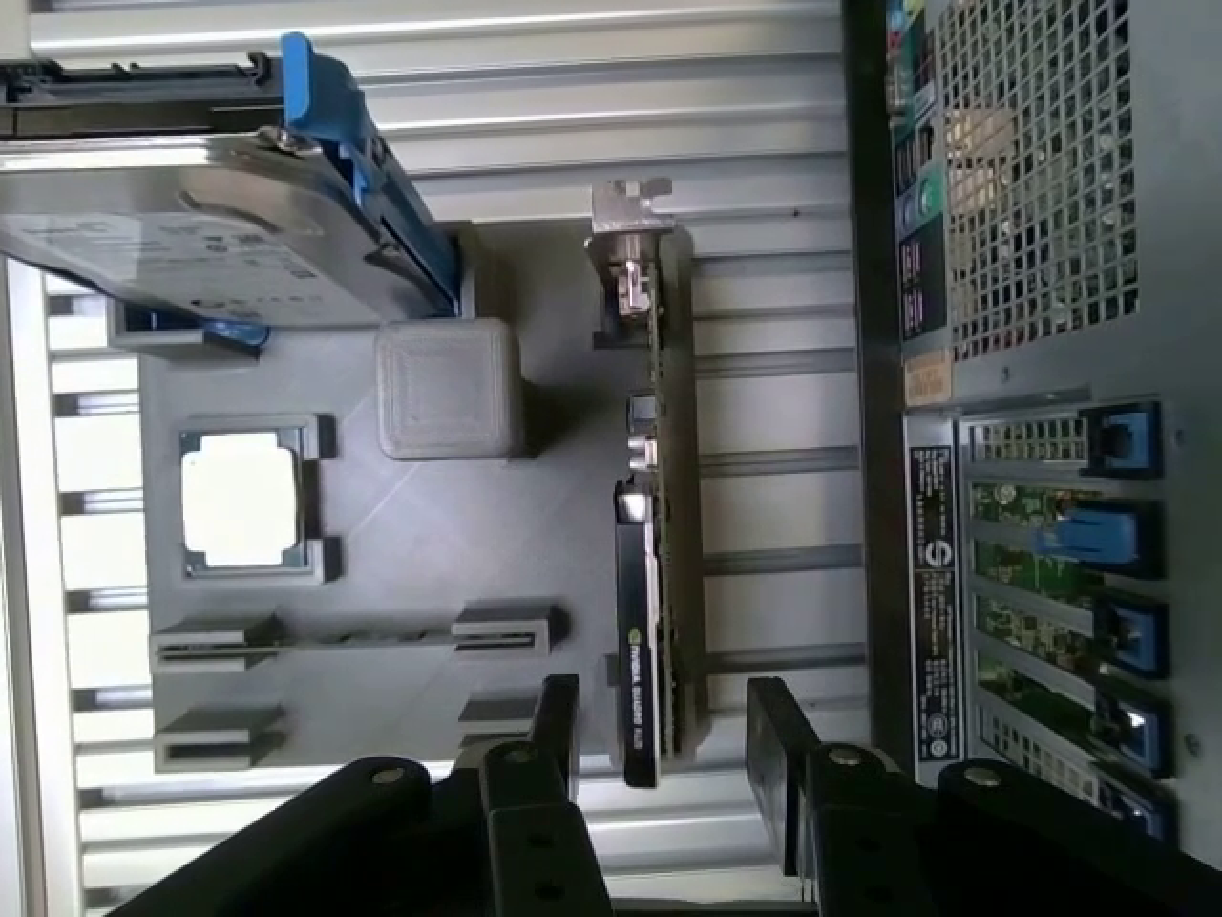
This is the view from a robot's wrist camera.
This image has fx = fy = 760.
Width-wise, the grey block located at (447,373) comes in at 29 millimetres.
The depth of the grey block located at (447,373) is 154 millimetres.
